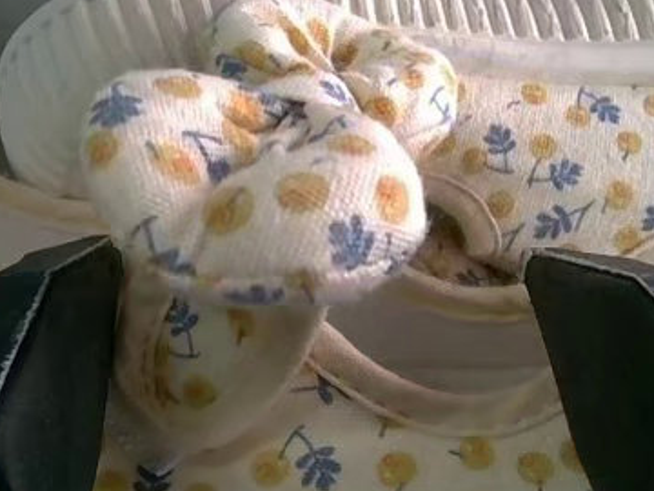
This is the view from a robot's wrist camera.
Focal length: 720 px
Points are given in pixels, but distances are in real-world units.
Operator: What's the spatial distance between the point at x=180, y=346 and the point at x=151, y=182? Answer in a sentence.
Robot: The straight-line distance between the point at x=180, y=346 and the point at x=151, y=182 is 1.9 centimetres.
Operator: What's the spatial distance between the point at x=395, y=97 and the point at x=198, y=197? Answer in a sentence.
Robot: The straight-line distance between the point at x=395, y=97 and the point at x=198, y=197 is 3.6 centimetres.
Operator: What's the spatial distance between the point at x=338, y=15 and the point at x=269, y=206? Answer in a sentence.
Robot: The straight-line distance between the point at x=338, y=15 and the point at x=269, y=206 is 5.0 centimetres.
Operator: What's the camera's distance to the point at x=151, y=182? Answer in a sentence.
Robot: The camera's distance to the point at x=151, y=182 comes out to 7.9 centimetres.
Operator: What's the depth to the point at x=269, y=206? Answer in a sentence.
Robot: From the viewpoint of this photo, the point at x=269, y=206 is 7.5 centimetres away.
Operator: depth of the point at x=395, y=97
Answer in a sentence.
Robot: Seen from the camera, the point at x=395, y=97 lies at a depth of 10.2 centimetres.
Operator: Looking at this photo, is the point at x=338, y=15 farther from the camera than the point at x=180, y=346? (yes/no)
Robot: Yes
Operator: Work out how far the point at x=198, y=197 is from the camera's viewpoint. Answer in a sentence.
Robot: Relative to the camera, the point at x=198, y=197 sits at a depth of 7.9 centimetres.
